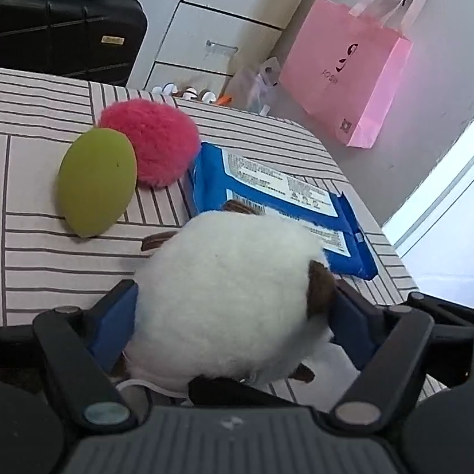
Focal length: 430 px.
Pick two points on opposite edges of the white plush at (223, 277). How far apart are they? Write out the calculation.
Actual size ≈ 6.2 cm
Opposite edges: (221, 211), (228, 376)
Size in the image = sqrt((228 - 221)^2 + (376 - 211)^2) = 165 px
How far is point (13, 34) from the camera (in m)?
0.67
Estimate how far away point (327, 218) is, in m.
0.29
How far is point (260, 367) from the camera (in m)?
0.14
